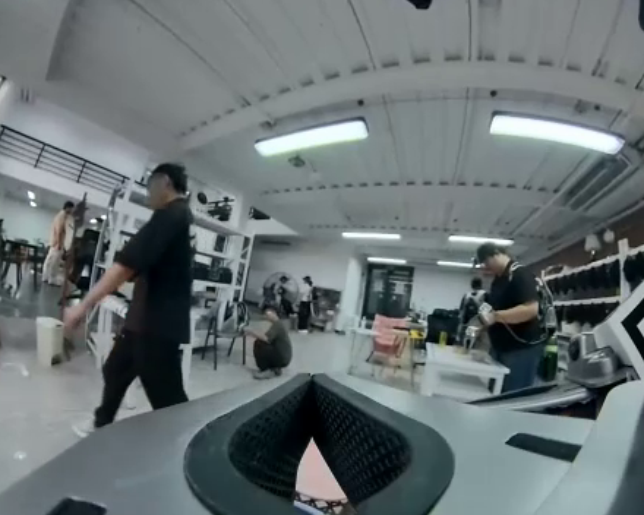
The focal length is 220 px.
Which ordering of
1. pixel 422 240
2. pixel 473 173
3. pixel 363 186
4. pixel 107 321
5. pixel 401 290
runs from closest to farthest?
pixel 107 321, pixel 473 173, pixel 363 186, pixel 422 240, pixel 401 290

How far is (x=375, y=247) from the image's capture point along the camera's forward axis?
18.874 feet

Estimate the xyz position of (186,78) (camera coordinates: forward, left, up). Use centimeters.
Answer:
(153.7, 123.1, 170.3)

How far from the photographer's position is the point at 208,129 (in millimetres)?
2201

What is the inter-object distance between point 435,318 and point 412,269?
2168 mm

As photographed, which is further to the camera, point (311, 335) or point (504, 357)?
point (311, 335)

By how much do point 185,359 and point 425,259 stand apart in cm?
553.6

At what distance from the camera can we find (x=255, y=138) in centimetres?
245.8

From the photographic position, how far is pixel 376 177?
119.01 inches

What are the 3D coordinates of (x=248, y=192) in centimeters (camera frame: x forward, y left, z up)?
(376.7, 131.3, 118.1)

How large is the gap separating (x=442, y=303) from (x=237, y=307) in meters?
5.24

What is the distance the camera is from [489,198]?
2823 millimetres

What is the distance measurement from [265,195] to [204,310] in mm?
2438

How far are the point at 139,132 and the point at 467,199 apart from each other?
456.9 centimetres

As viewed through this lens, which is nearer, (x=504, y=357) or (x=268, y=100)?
(x=504, y=357)

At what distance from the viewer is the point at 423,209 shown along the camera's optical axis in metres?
3.74

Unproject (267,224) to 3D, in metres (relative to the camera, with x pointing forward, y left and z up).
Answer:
(5.658, 1.430, 0.874)

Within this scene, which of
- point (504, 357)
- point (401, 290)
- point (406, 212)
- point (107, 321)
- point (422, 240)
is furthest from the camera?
point (401, 290)

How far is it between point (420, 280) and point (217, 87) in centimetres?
587.6

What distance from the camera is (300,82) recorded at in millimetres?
1632

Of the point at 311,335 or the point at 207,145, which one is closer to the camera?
the point at 207,145

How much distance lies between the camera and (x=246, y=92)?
1.77 m

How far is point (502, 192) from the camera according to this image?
256.5 centimetres
